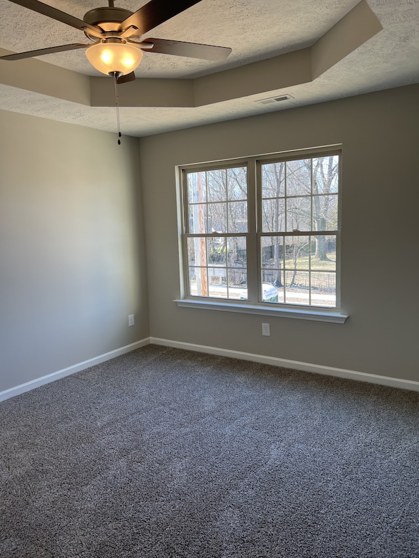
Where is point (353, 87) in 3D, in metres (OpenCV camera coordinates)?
(1.10, -1.46, 2.91)

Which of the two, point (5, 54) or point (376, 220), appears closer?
point (5, 54)

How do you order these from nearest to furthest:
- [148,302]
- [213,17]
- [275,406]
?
[213,17], [275,406], [148,302]

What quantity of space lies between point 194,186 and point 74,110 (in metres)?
1.45

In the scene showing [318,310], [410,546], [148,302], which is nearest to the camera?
[410,546]

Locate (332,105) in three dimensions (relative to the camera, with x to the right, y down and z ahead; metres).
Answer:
(1.05, -1.47, 3.21)

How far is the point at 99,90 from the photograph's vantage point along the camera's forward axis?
310cm

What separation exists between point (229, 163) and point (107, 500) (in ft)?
10.2

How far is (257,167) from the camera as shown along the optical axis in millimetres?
3730

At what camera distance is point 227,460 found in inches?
90.7

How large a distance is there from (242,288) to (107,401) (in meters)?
1.74

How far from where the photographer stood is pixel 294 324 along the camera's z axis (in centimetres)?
364

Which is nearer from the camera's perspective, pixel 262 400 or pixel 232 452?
pixel 232 452

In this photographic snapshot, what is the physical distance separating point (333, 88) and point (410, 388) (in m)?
2.47

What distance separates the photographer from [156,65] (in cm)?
288

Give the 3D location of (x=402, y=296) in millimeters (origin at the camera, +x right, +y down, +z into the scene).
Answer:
(1569, 138, 3078)

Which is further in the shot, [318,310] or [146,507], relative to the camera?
[318,310]

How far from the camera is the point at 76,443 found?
8.34ft

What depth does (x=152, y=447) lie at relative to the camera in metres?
2.46

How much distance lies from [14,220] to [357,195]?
2.91 meters

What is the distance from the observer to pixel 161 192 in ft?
14.1

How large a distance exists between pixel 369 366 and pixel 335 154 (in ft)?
6.17

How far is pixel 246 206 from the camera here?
3840 mm
